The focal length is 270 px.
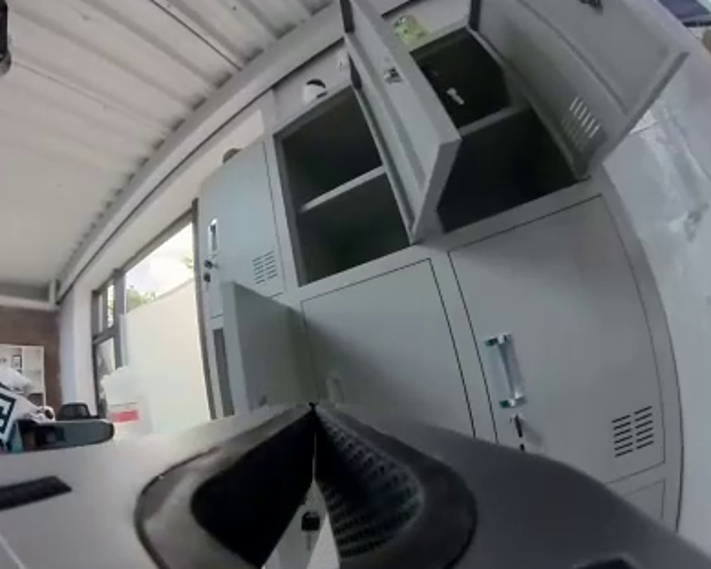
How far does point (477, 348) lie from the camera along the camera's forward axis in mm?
408

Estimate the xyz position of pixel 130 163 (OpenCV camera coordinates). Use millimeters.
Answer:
(-1732, -940, 1605)

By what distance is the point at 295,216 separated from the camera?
2.014 ft

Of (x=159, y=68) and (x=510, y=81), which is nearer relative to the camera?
(x=510, y=81)

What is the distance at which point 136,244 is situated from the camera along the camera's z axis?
85.72 inches

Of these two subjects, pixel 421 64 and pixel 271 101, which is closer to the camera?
pixel 421 64

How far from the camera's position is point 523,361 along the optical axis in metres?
0.378

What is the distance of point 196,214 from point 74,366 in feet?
9.436

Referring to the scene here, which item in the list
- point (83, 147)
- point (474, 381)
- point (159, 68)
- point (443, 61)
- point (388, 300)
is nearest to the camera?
point (474, 381)

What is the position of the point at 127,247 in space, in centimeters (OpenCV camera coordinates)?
(-226.4, -34.5, 217.6)

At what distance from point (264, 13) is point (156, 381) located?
289.8 centimetres

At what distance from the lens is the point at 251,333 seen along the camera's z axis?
0.335m

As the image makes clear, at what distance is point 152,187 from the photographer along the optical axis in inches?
66.73

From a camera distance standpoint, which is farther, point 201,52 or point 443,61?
point 201,52

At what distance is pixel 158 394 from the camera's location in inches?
80.30

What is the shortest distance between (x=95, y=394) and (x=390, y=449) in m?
4.375

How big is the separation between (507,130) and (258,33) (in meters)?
1.466

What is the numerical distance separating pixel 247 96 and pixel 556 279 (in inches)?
66.08

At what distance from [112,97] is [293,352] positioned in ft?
6.321

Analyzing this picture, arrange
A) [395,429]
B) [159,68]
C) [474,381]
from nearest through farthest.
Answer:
[395,429]
[474,381]
[159,68]

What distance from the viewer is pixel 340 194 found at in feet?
1.982

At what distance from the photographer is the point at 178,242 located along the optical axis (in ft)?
6.821

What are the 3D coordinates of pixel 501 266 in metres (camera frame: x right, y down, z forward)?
(0.224, -0.026, 0.405)
